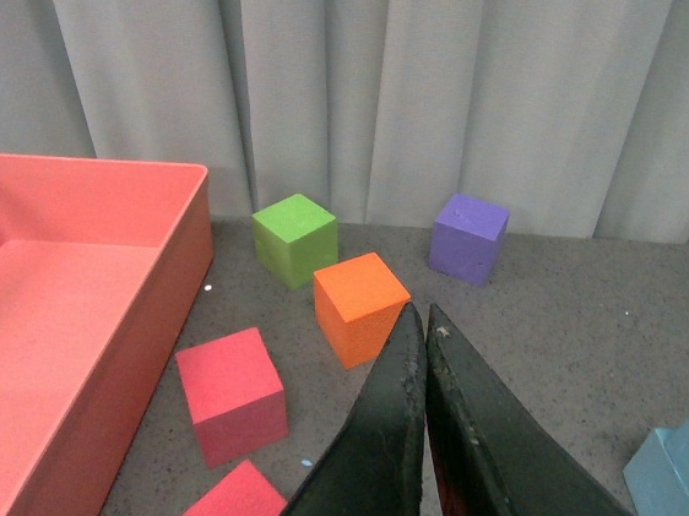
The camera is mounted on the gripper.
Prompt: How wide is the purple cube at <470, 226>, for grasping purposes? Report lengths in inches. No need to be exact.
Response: 3 in

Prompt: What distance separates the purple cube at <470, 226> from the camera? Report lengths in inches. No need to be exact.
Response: 19 in

